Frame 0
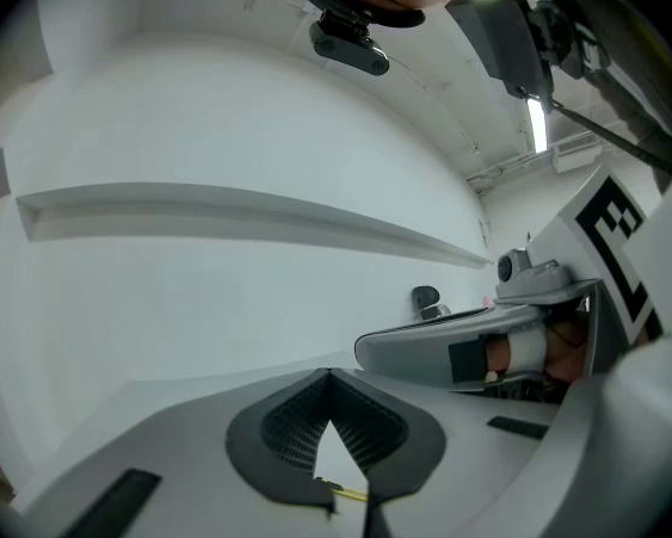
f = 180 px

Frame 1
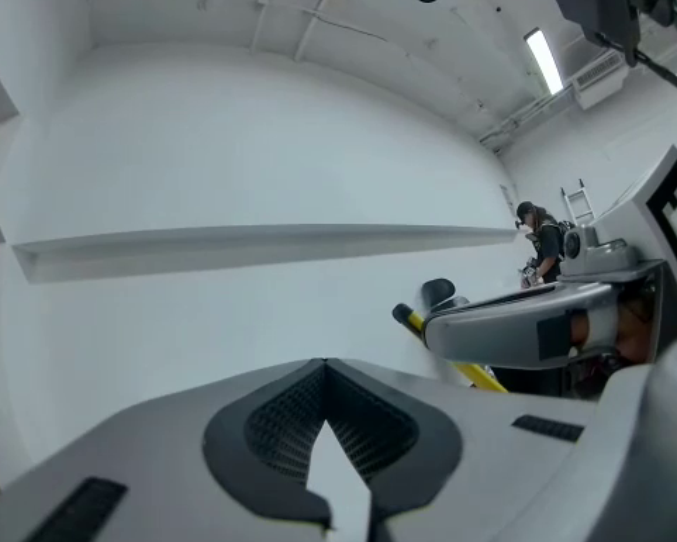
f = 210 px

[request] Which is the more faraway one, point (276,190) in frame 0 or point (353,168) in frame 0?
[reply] Point (353,168) in frame 0
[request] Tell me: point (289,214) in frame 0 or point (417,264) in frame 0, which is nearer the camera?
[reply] Point (289,214) in frame 0
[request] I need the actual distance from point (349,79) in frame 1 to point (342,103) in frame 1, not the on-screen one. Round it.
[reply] 45 centimeters
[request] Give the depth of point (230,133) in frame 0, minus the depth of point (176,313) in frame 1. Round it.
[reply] -14 centimeters
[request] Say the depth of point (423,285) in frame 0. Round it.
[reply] 142 centimeters
